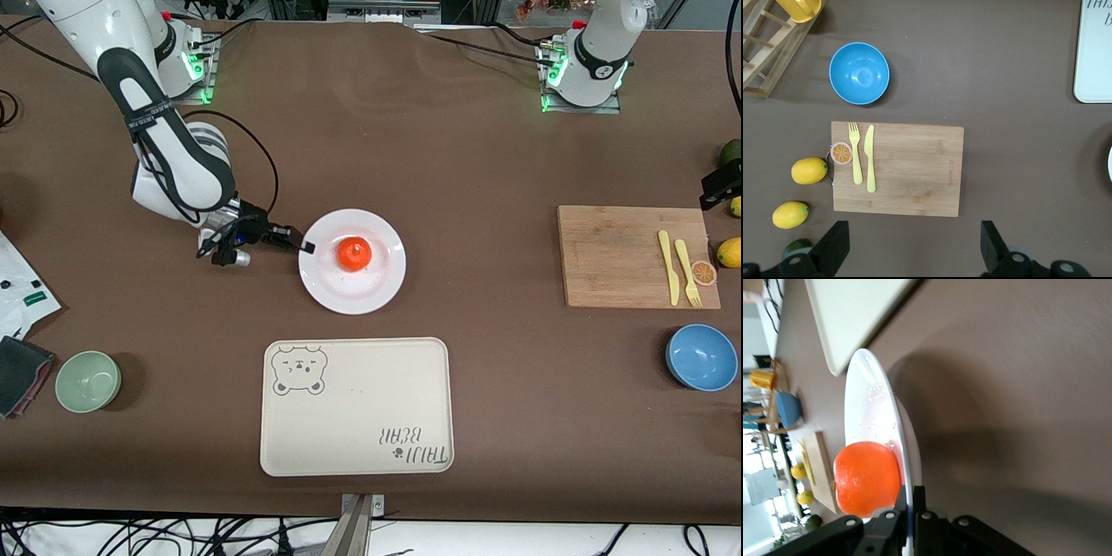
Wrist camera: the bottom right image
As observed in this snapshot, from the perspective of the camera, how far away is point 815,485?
2.554ft

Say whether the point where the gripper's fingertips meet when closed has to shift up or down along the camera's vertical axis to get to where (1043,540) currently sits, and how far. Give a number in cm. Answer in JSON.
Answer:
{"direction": "down", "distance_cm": 2.9}

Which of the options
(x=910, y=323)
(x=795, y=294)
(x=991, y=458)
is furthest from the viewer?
(x=795, y=294)

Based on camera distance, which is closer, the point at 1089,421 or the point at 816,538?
the point at 816,538

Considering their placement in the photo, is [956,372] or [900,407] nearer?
[900,407]

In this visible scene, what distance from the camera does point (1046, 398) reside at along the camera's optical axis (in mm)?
140

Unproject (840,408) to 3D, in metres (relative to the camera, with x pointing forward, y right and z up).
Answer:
(0.452, -0.181, 0.021)

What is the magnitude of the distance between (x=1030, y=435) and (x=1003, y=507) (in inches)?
2.67

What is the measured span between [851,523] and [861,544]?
2.2cm

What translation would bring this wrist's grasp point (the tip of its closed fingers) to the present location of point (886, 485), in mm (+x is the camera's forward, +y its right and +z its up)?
(34, -27, 0)

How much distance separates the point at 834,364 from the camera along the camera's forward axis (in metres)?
0.400

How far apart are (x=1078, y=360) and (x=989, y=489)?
119 mm

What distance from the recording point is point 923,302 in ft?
0.677

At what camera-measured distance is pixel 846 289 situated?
32.1 cm

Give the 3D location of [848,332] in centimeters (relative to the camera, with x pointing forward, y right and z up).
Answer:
(33.9, -12.3, 13.1)

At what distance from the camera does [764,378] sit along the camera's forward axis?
85.5 centimetres

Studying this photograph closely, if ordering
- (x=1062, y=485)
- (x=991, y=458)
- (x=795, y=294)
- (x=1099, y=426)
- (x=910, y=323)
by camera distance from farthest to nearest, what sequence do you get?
(x=795, y=294) → (x=910, y=323) → (x=991, y=458) → (x=1062, y=485) → (x=1099, y=426)

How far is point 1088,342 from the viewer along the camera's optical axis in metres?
0.117

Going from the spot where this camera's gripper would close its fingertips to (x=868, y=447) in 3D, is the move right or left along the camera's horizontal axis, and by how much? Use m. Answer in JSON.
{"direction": "left", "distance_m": 0.047}

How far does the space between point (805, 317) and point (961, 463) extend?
0.521 meters

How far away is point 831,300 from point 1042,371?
36.7cm

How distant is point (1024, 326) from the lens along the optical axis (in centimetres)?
14.1

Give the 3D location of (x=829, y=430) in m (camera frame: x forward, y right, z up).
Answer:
(0.552, -0.248, -0.030)

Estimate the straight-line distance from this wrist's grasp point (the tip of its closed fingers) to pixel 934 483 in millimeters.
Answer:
87

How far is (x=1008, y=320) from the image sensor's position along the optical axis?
14.8 centimetres

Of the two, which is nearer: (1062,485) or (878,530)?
(878,530)

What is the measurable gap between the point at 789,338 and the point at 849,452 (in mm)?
694
